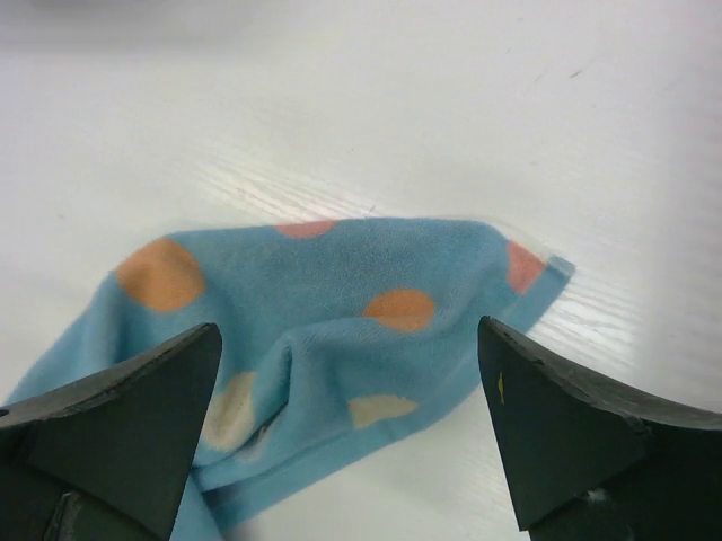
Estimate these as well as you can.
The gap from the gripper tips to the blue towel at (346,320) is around 8.0 cm.
